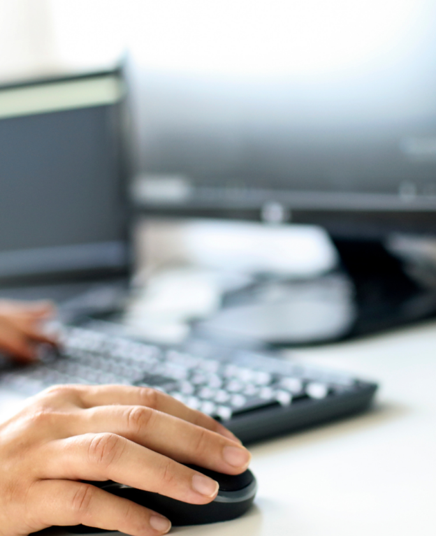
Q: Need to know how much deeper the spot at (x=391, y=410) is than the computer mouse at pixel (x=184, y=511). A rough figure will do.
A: Just about 111 mm.
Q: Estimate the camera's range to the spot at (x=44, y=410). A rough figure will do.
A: Its depth is about 441 mm.
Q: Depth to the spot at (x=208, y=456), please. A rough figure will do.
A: Roughly 413 mm from the viewpoint.
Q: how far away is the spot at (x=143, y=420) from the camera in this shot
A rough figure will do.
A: The camera is 422 mm from the spot at (x=143, y=420).
